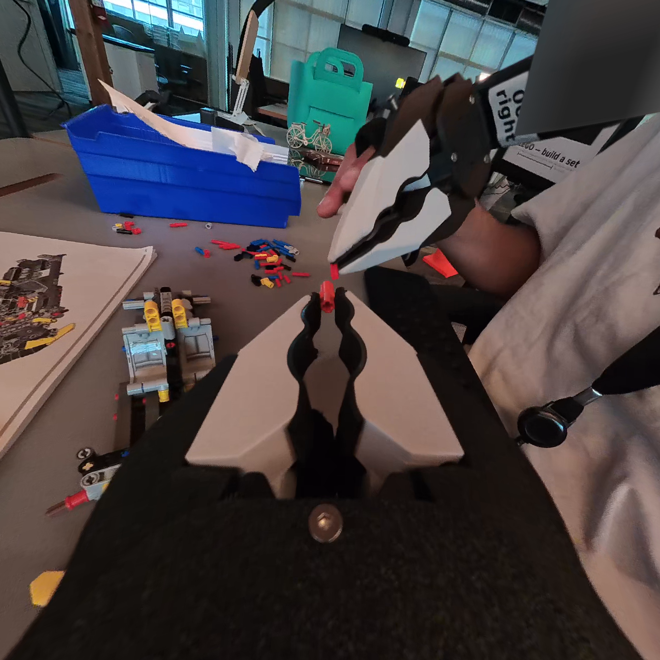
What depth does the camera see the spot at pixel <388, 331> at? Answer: 10.7 centimeters
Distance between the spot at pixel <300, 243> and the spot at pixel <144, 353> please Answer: 31.8 centimeters
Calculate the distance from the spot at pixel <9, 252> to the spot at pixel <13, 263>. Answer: 2.6 centimeters
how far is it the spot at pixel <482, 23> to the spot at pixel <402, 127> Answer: 757.3 centimeters
